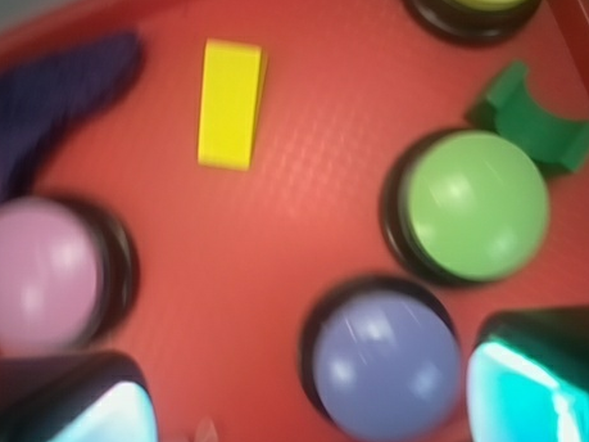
Prompt: What depth would a depth sensor at the camera report for the surface at x=285, y=355, in meters?
Response: 0.230 m

Prompt: What depth would a depth sensor at the camera report for the small yellow wedge block @ x=231, y=102, in meters?
Response: 0.224 m

Prompt: What depth would a depth sensor at the camera report for the surface at x=375, y=174, in meters?
Response: 0.236 m

